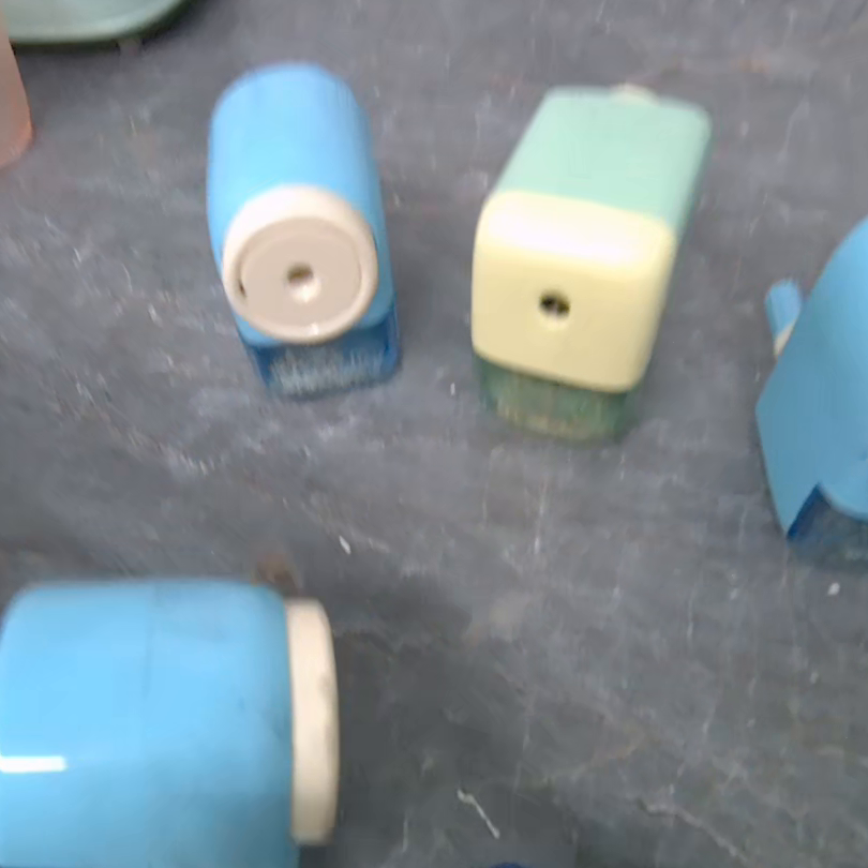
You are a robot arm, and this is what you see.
In this image, is the blue sharpener at (296, 211) narrower than 100 mm?
=> yes
Where along the depth axis is the blue sharpener at (296, 211), counting from the camera in millimetres? Number only.
=> 207
